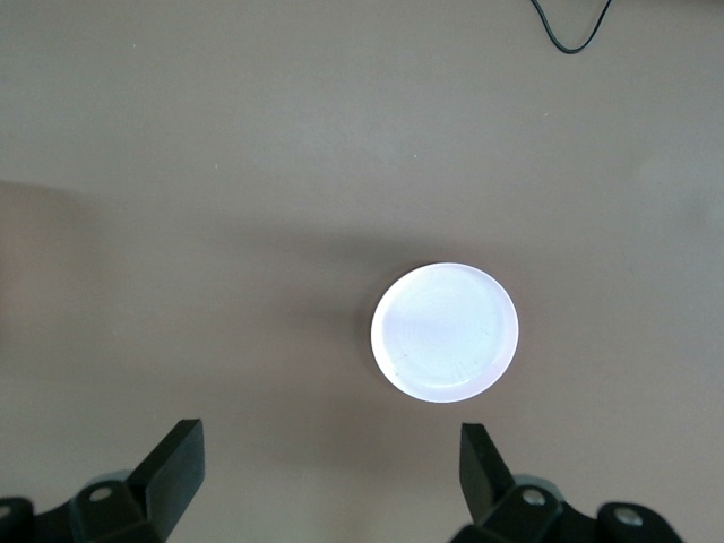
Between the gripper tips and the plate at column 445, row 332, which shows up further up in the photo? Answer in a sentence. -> The plate at column 445, row 332 is further up in the photo.
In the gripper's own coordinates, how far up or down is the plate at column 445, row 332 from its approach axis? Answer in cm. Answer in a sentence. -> Shift 6.1 centimeters down.
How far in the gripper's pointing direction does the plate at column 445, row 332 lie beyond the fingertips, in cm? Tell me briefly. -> About 39.2 centimeters, forward only.
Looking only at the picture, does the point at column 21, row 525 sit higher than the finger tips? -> No.
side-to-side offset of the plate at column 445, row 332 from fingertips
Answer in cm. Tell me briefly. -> Just about 11.7 centimeters to the right.
